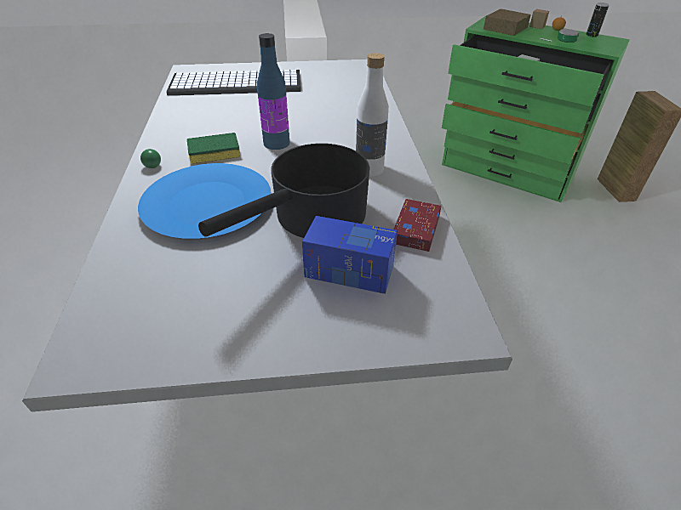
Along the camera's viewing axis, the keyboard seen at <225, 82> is 126 cm out.
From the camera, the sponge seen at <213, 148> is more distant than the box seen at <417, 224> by 19 cm.
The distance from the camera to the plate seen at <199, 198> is 88 cm.
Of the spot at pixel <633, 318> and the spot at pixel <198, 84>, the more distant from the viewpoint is the spot at pixel <633, 318>.
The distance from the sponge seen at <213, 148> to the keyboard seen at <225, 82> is 38 cm.
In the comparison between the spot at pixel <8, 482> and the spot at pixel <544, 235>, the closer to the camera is the spot at pixel <8, 482>.
